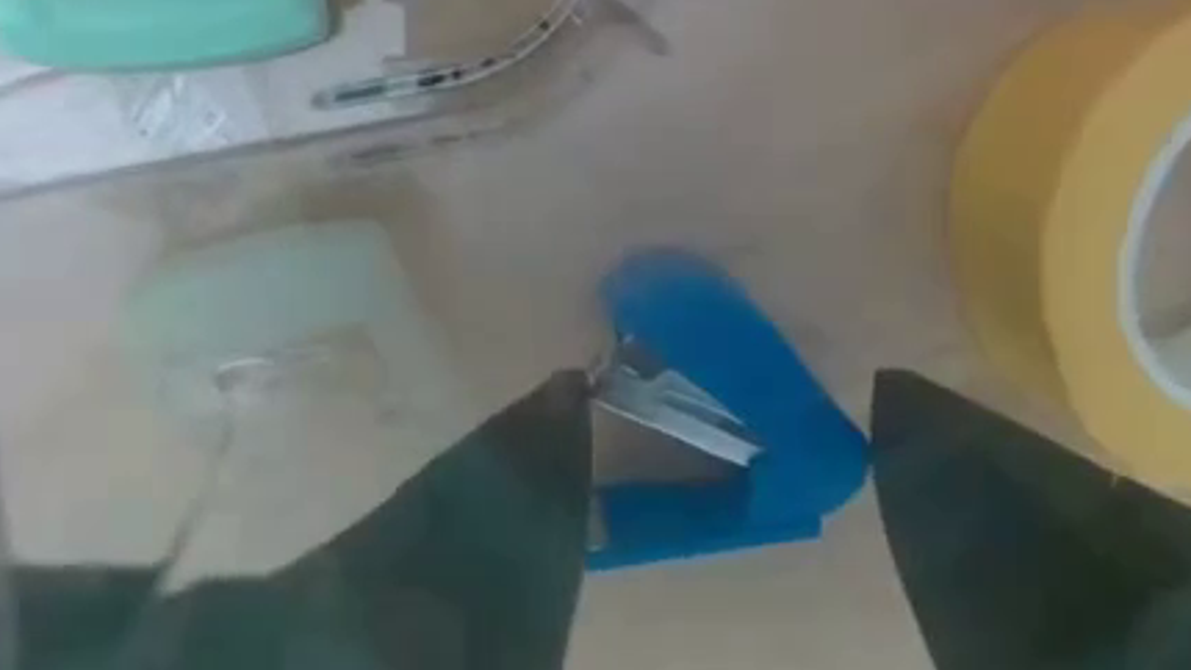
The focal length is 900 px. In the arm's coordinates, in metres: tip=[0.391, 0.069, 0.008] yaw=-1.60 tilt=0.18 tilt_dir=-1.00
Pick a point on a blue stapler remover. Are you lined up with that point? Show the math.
Blue stapler remover: pixel (710, 424)
Spot straight below the gripper: (729, 409)
Error right in the image ≈ -0.002 m
Error up in the image ≈ -0.002 m
Image right, in the arm's axes = (cos(yaw), sin(yaw)) = (cos(-1.60), sin(-1.60)) = (-0.029, -1.000)
Image up, in the arm's axes = (-sin(yaw), cos(yaw)) = (1.000, -0.029)
Move = error right * image right + error up * image up = -0.002 * (-0.029, -1.000) + (-0.002) * (1.000, -0.029) = (-0.002, 0.002) m
Target = tip + move = (0.391, 0.069) + (-0.002, 0.002) = (0.389, 0.071) m
Distance to move = sqrt((-0.002)^2 + 0.002^2) = 0.003 m
Lined up (within 0.02 m)? 0.003 < 0.02, so yes
